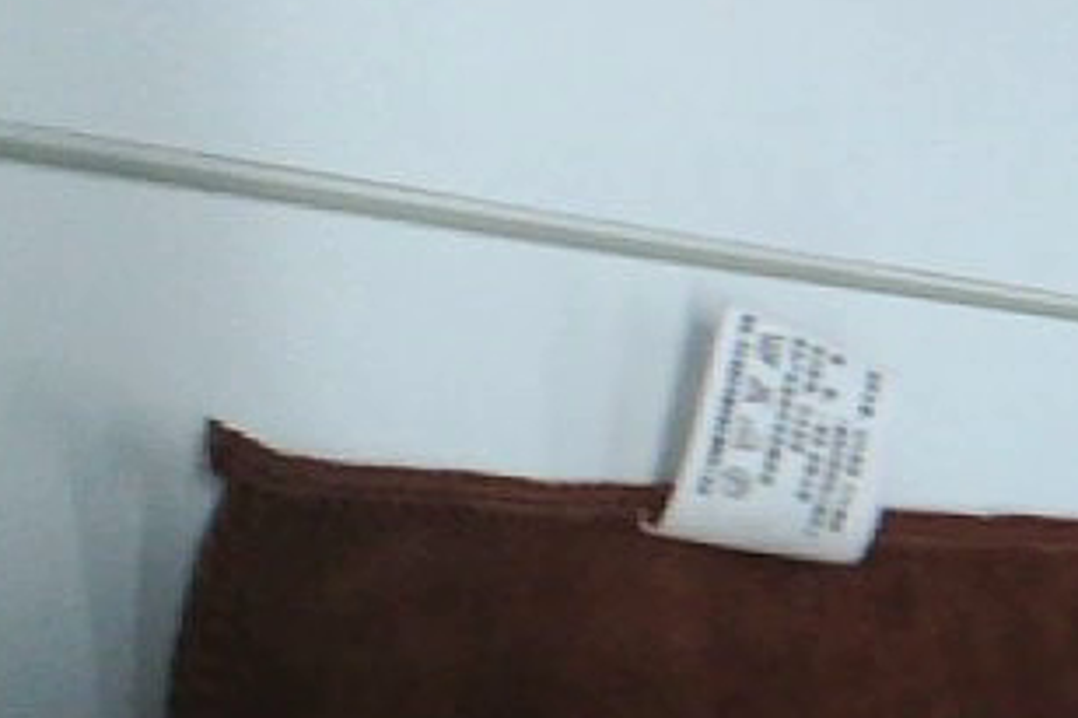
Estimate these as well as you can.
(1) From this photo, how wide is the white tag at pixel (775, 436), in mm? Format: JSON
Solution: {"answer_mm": 25}
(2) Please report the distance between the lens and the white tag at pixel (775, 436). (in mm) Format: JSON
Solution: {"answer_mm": 215}
